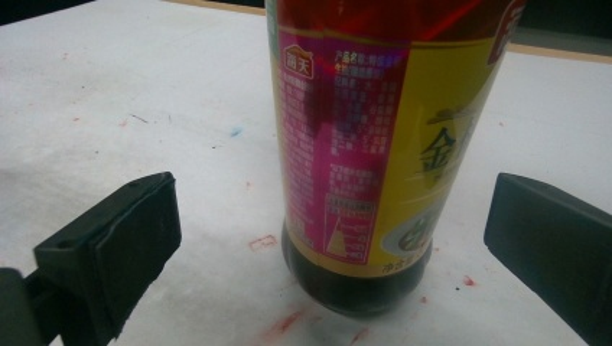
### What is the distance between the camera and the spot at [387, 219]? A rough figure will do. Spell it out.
Nine centimetres.

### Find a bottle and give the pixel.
[376, 144]

